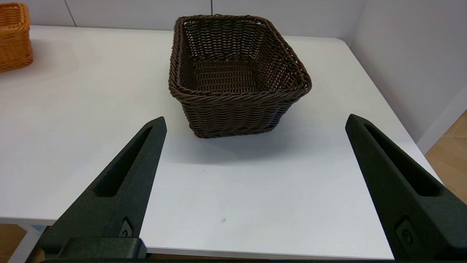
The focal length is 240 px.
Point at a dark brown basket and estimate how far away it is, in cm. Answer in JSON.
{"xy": [239, 77], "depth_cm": 50.1}
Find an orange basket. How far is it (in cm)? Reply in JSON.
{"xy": [20, 51], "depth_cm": 51.0}
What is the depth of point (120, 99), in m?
0.449
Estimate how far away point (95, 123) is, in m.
0.396
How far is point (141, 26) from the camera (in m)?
0.691
